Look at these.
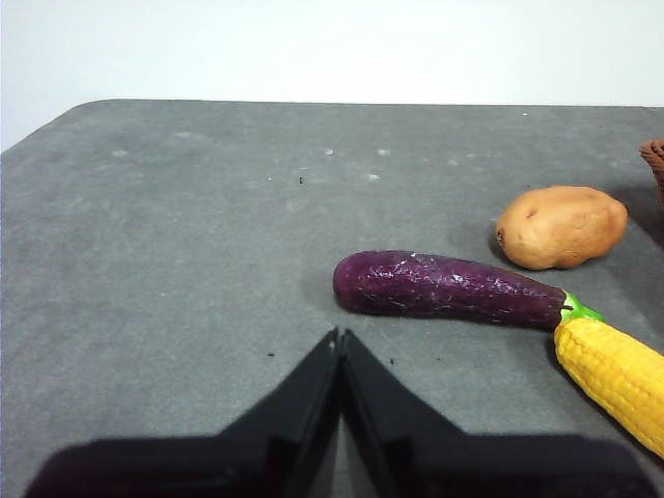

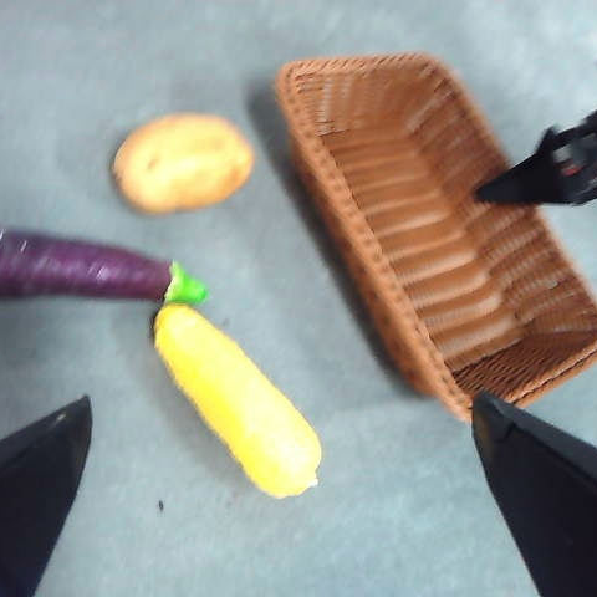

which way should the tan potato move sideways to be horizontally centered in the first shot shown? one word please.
Left.

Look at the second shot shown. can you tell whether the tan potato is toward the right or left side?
Left.

